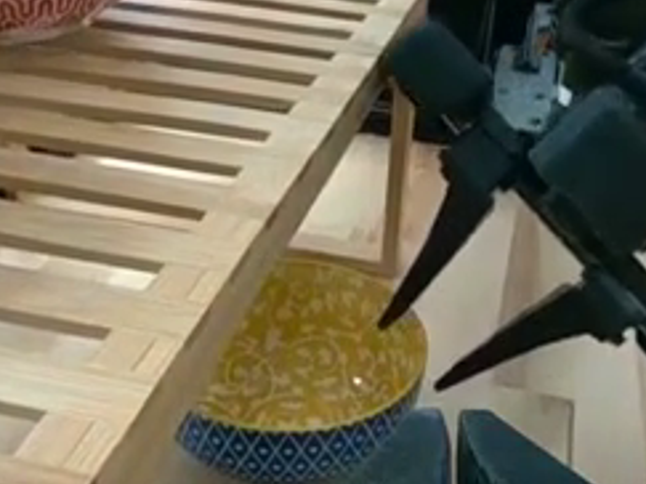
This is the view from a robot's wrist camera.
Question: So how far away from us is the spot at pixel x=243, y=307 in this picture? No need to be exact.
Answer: approximately 21 cm

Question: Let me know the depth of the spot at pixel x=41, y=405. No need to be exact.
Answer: approximately 16 cm

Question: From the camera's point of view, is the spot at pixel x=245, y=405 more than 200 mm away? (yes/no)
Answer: yes

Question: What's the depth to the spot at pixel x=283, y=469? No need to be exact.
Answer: approximately 33 cm

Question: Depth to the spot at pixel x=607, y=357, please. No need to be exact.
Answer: approximately 45 cm

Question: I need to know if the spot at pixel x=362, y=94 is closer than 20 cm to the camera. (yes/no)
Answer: no

